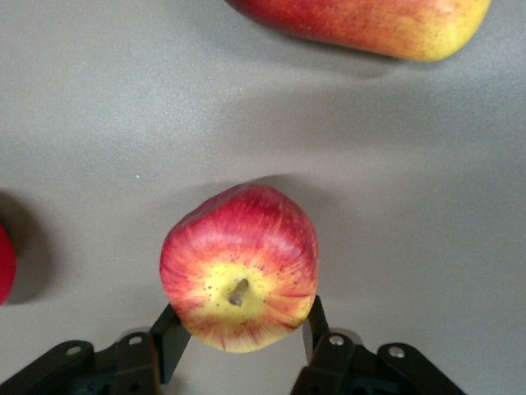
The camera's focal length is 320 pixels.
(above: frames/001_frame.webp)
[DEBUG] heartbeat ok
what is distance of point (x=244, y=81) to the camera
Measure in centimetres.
16

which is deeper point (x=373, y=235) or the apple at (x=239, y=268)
point (x=373, y=235)

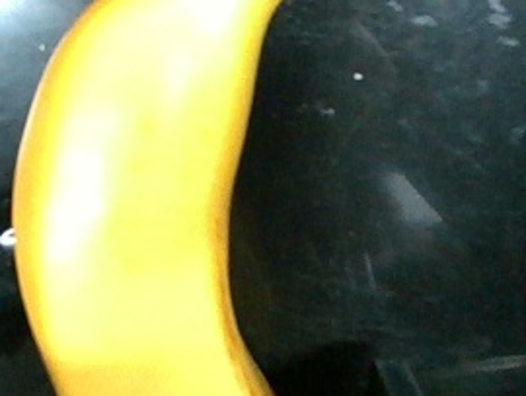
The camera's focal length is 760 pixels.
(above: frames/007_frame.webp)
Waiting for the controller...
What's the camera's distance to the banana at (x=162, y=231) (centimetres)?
12

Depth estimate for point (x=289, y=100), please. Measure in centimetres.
15

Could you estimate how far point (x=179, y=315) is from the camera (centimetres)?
12

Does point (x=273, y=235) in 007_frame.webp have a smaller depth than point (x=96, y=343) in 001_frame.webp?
Yes.

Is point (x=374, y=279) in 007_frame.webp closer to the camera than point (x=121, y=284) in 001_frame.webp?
Yes.

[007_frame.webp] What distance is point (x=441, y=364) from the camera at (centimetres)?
16

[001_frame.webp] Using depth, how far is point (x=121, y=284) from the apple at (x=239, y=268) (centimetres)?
12

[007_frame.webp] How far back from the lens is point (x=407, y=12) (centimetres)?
15

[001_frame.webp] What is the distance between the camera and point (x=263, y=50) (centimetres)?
16

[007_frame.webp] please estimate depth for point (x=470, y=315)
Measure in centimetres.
16

